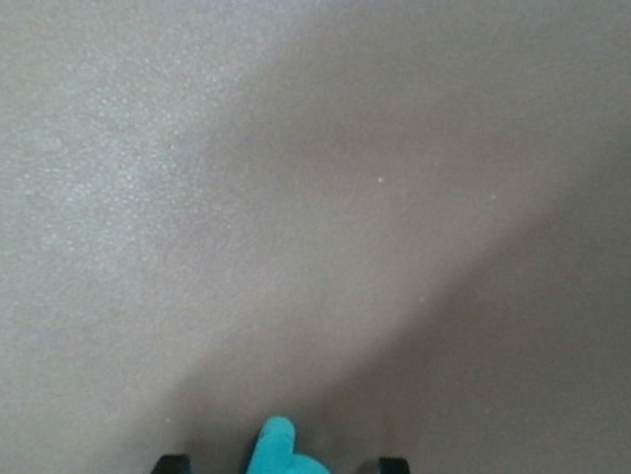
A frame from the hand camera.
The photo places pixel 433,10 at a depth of 141mm.
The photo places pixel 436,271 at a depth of 150mm.
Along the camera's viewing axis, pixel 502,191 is 146mm out.
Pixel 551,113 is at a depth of 143mm.
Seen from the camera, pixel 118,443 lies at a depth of 161mm.
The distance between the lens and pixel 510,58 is 141mm.
